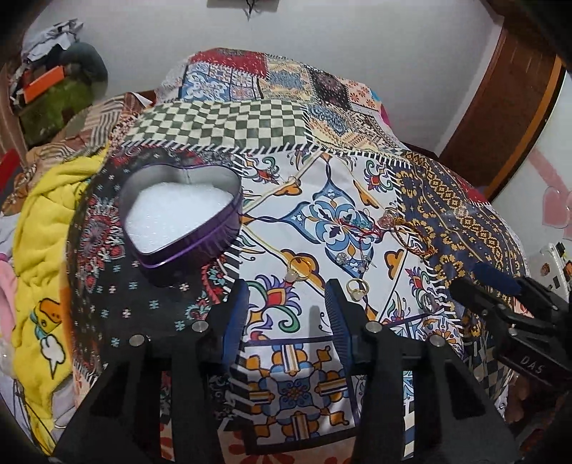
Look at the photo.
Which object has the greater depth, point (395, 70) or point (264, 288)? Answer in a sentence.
Depth comparison of point (395, 70) and point (264, 288): the farther is point (395, 70).
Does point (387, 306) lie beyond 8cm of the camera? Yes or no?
yes
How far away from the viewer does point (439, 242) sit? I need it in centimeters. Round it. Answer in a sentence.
Point (439, 242) is at a depth of 22cm.
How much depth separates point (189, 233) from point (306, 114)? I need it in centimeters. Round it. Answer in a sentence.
Relative to the camera, point (306, 114) is deeper than point (189, 233) by 16cm.
